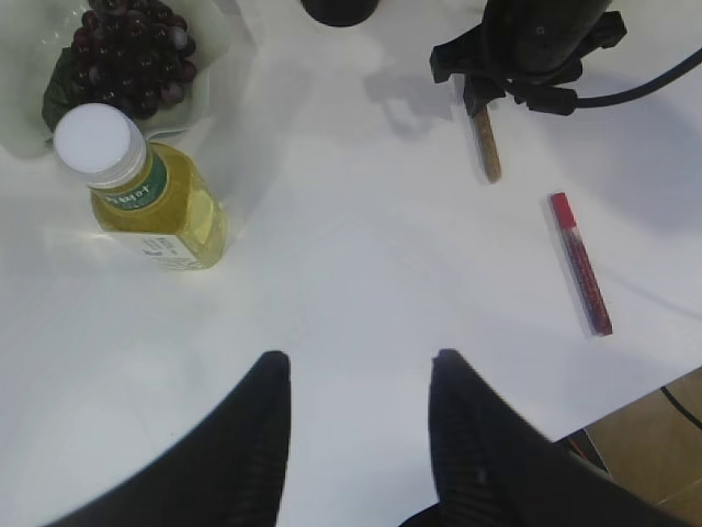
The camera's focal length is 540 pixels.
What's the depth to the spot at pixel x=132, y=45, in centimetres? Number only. 42.1
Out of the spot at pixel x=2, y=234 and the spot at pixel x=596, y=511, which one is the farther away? spot at pixel x=2, y=234
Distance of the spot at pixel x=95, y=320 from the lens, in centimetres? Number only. 45.3
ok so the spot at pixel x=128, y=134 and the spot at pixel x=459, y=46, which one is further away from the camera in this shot spot at pixel x=459, y=46
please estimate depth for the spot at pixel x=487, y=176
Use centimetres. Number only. 49.9
